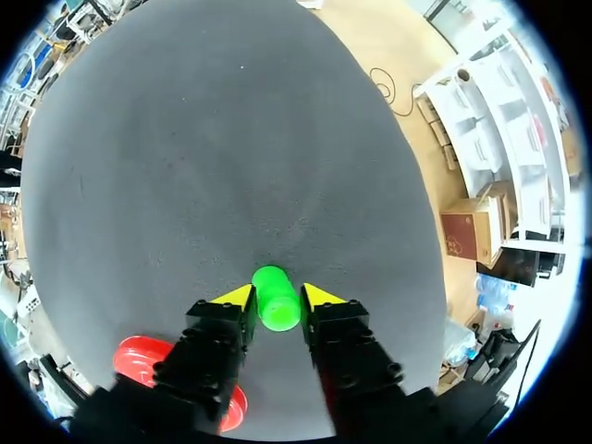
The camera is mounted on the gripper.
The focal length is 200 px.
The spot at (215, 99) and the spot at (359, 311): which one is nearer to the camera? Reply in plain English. The closer one is the spot at (359, 311).
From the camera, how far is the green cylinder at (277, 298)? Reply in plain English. Close to 0.094 m.
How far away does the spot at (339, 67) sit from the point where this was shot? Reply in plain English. Around 0.147 m.
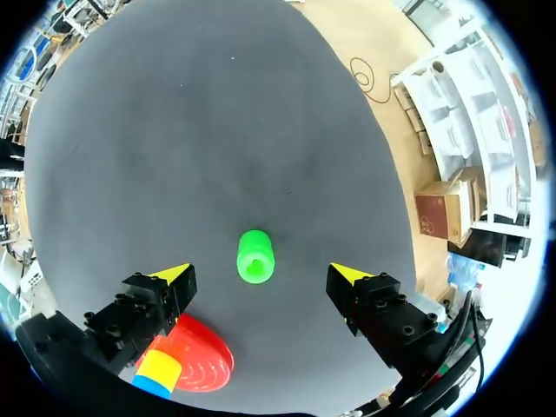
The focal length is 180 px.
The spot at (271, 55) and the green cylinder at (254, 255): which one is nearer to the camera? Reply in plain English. The closer one is the green cylinder at (254, 255).
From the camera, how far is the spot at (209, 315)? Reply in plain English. Close to 0.161 m.
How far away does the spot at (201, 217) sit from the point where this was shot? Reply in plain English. Around 0.156 m.
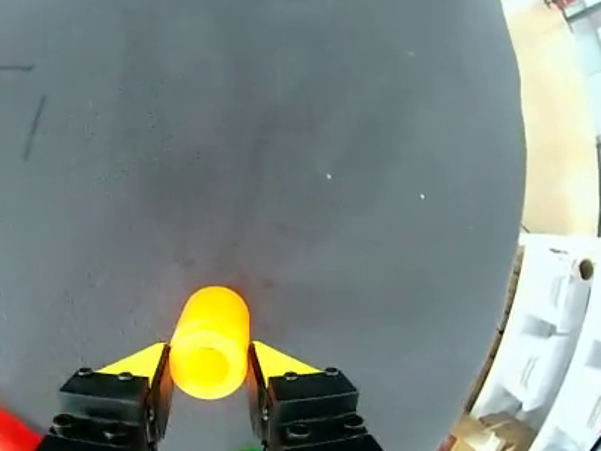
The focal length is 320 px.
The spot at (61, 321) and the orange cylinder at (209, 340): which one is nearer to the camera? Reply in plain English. The closer one is the orange cylinder at (209, 340).
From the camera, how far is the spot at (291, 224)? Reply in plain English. Close to 0.149 m.
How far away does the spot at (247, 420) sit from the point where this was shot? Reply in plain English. Around 0.148 m.
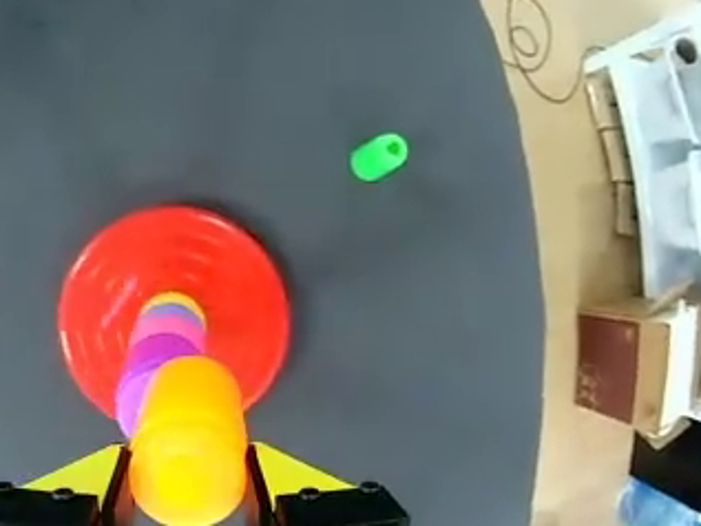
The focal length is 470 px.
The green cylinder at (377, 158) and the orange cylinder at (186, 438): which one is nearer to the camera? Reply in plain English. The closer one is the orange cylinder.
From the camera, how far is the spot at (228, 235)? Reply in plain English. Close to 0.324 m.
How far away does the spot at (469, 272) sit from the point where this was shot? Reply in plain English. Around 0.408 m.
